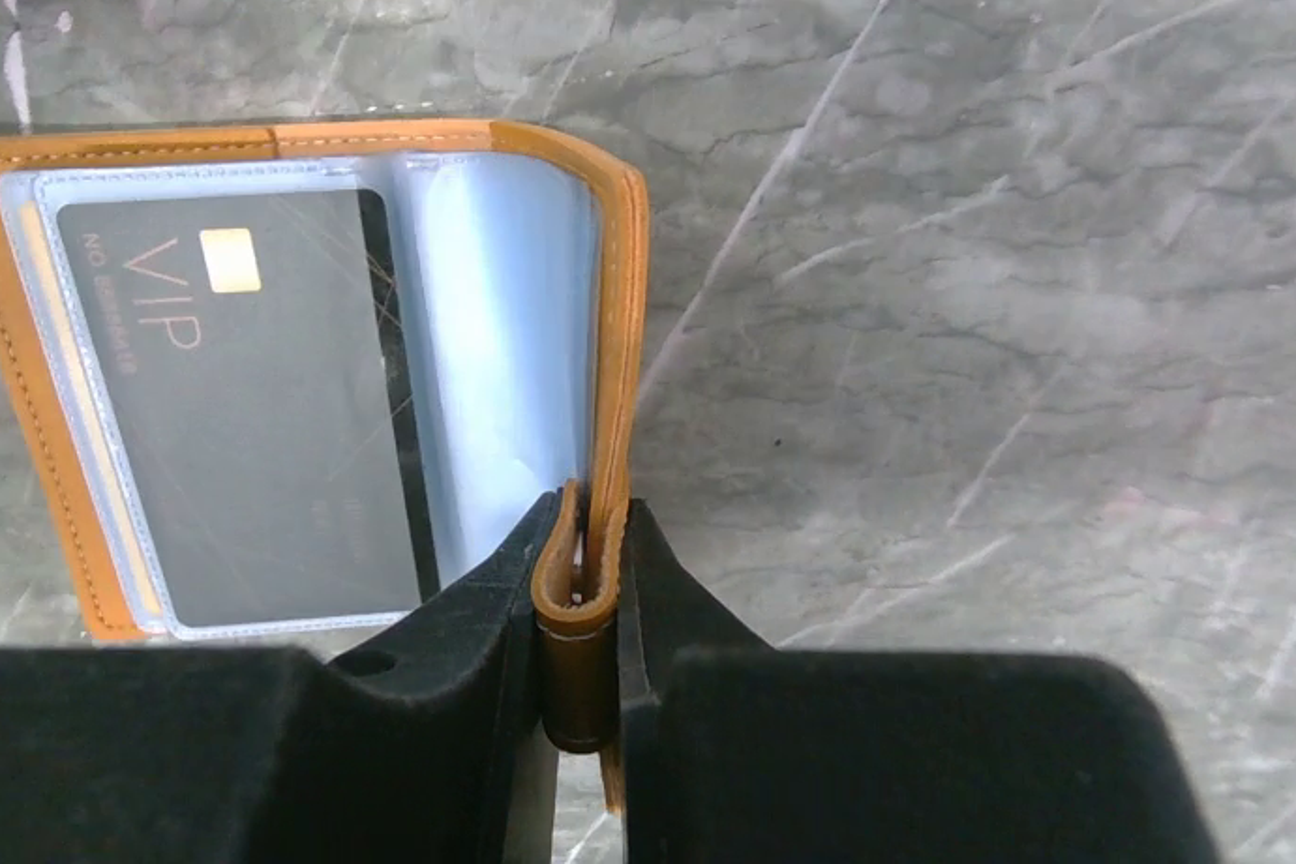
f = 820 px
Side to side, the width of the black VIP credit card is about 5.8 cm.
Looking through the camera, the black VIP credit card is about 14.9 cm away.
